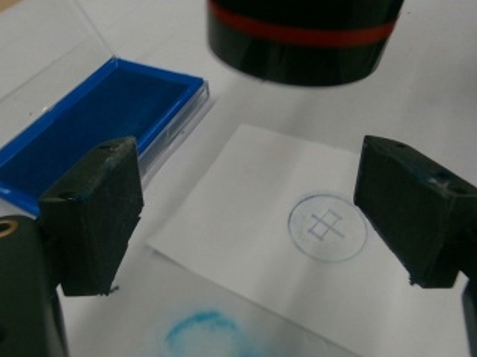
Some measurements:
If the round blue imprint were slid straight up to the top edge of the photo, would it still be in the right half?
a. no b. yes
b
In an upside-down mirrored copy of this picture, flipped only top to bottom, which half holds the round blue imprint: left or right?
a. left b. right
b
